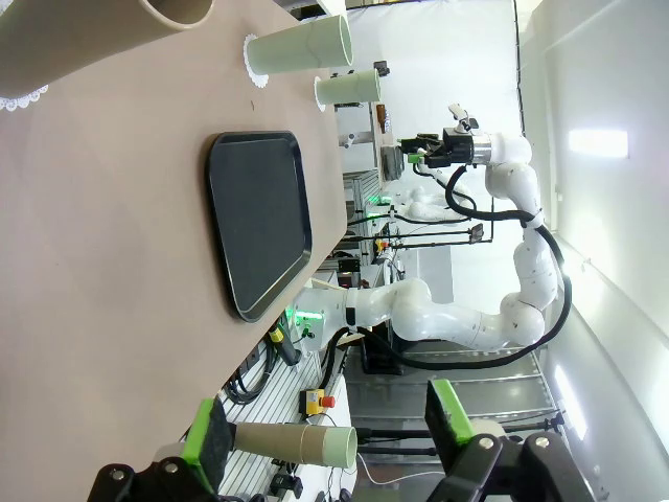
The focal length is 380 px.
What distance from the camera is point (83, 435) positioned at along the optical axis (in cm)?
23.3

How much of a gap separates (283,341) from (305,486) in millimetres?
435

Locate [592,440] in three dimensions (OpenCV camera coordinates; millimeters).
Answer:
(2364, 1645, 2537)

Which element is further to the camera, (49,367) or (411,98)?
(411,98)

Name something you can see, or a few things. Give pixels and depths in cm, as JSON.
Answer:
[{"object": "tan cup", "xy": [94, 37], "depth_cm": 13.4}]

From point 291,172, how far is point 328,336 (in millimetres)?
542

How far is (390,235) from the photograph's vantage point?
8.492 ft

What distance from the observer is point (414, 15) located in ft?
9.650

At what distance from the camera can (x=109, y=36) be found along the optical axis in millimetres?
136

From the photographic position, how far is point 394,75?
3.161m

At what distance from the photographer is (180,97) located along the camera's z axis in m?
0.381

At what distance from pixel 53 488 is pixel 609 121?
126.91 inches

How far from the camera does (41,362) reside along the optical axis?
207mm

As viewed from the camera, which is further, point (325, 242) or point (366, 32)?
point (366, 32)

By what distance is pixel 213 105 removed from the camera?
453 millimetres

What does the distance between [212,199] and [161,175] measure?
0.278ft

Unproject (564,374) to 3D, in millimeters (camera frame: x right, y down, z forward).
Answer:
(2466, 1225, 3304)

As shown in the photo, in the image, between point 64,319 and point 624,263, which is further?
point 624,263
